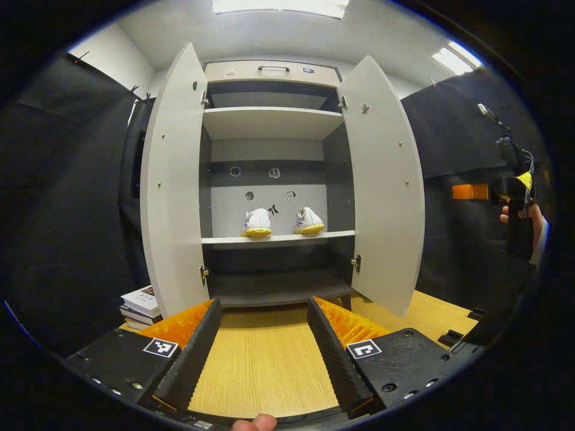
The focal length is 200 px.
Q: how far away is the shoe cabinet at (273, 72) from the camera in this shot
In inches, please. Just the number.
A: 19.8
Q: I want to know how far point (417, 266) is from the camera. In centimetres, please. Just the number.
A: 30.6
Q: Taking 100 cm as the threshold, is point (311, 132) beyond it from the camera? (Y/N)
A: N
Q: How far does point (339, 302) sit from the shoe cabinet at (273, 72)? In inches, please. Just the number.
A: 40.2
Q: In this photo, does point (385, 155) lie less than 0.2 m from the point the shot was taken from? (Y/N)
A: N
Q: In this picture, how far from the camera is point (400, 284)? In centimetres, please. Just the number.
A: 34.6
